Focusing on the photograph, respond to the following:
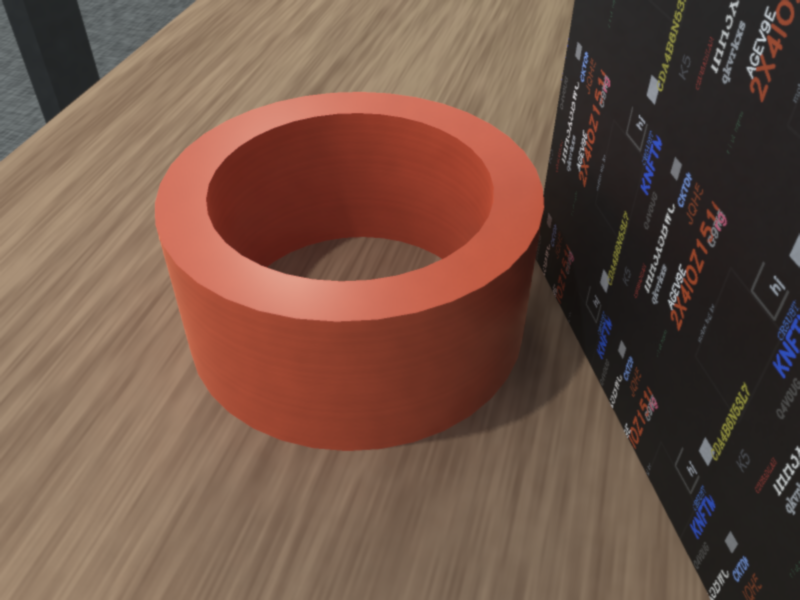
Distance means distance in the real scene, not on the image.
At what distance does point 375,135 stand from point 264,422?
95mm

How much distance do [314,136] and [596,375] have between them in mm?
110

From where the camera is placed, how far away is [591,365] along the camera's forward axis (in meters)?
0.218

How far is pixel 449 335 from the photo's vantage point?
178 mm

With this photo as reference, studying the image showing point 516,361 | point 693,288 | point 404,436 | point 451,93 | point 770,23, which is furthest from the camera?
point 451,93

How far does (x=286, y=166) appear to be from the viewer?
0.770ft

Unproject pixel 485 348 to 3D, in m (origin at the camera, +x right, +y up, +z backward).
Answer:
(0.022, -0.012, -0.192)

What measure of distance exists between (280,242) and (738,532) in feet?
0.523

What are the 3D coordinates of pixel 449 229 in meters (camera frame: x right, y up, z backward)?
(0.016, 0.023, -0.244)

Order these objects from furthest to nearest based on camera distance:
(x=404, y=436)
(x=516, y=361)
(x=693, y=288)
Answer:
1. (x=516, y=361)
2. (x=404, y=436)
3. (x=693, y=288)

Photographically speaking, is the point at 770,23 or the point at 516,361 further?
the point at 516,361

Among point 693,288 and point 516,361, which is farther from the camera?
point 516,361

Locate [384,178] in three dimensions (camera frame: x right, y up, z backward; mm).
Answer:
(-5, 39, -245)

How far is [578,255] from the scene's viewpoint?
0.217m

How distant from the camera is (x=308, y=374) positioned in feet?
0.586

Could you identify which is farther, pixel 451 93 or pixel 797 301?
pixel 451 93

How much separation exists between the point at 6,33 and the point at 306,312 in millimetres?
2367

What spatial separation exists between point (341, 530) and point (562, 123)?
12.6 centimetres

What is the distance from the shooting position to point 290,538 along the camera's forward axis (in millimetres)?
180

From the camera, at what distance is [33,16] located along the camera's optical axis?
1.352 m

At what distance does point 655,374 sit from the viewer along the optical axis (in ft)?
0.591

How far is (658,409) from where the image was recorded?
18.1 centimetres
